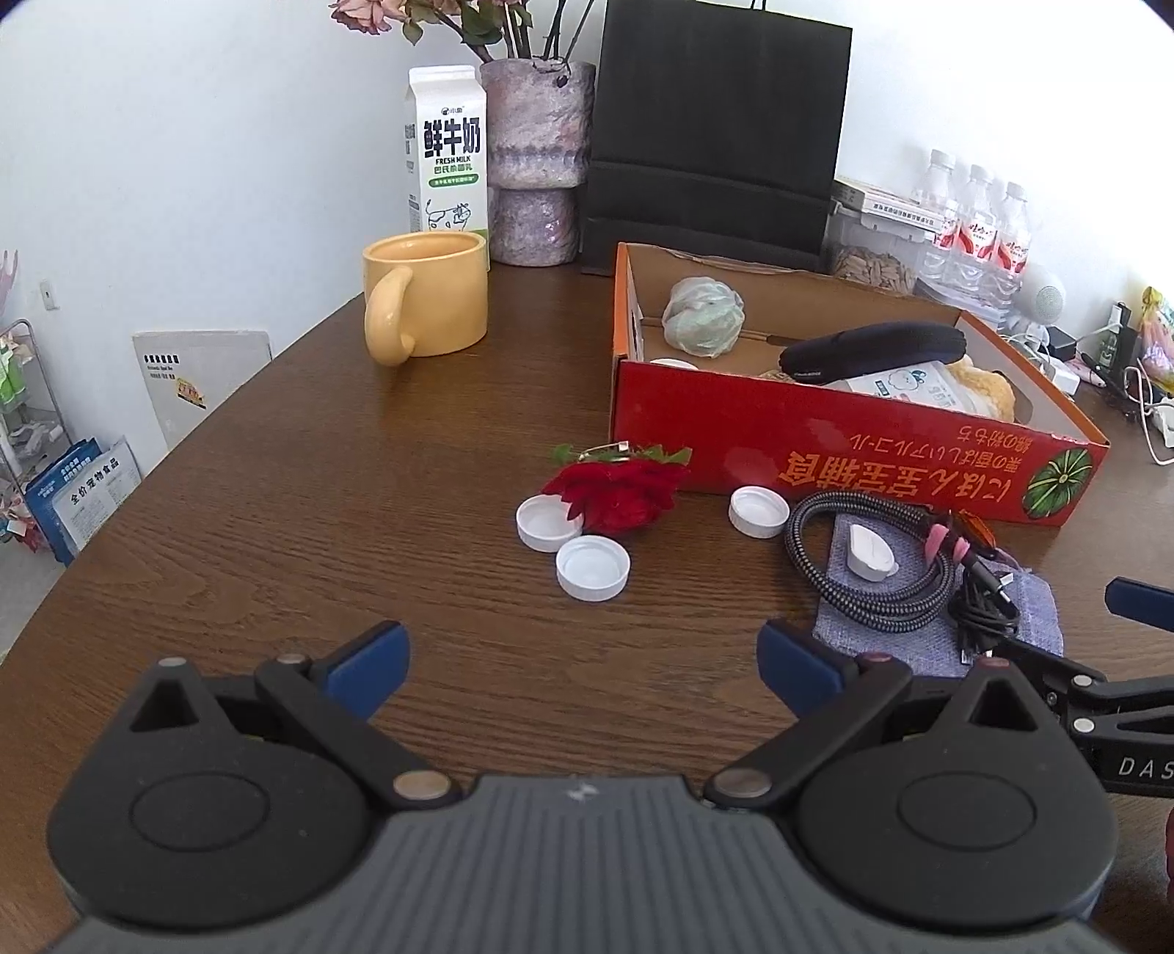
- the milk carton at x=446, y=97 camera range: 42.1 centimetres
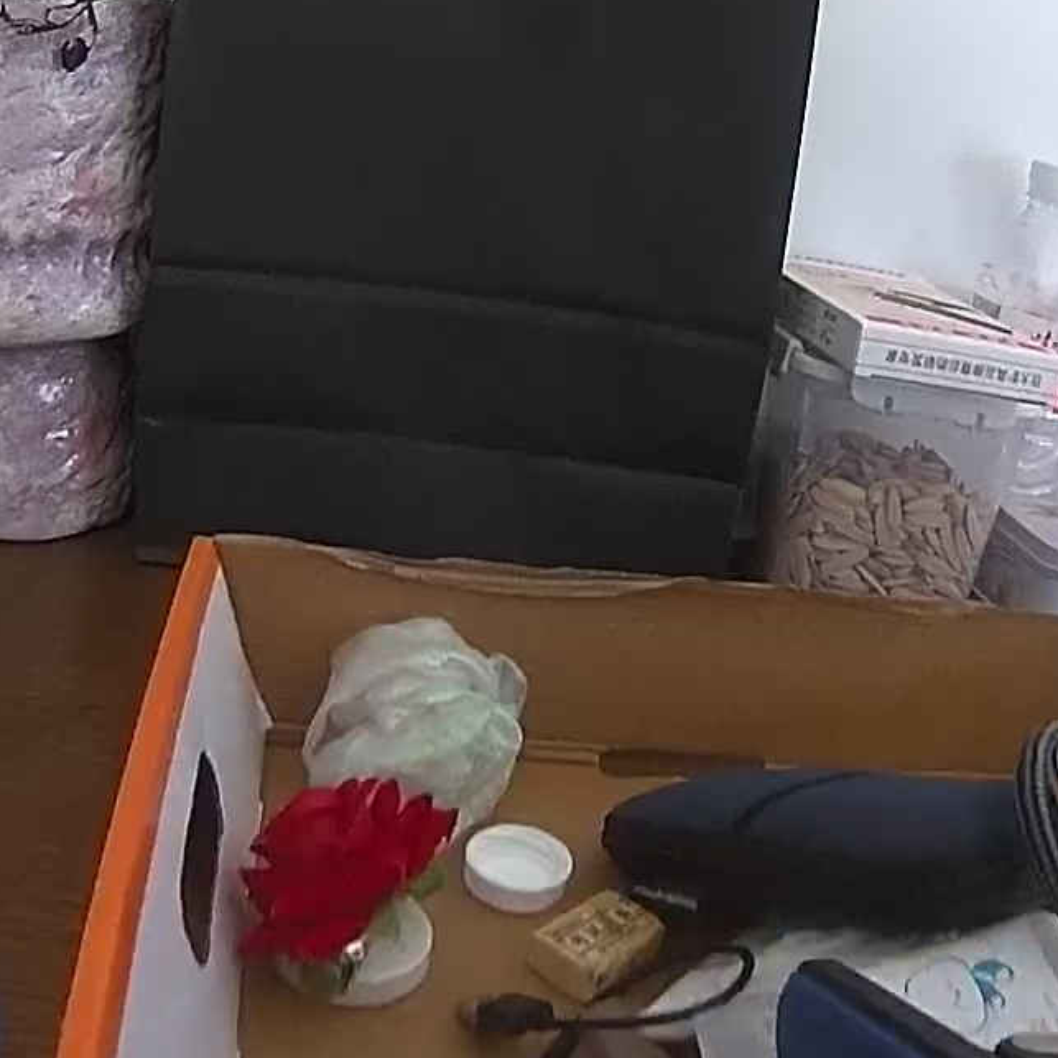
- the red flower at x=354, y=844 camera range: 28.4 centimetres
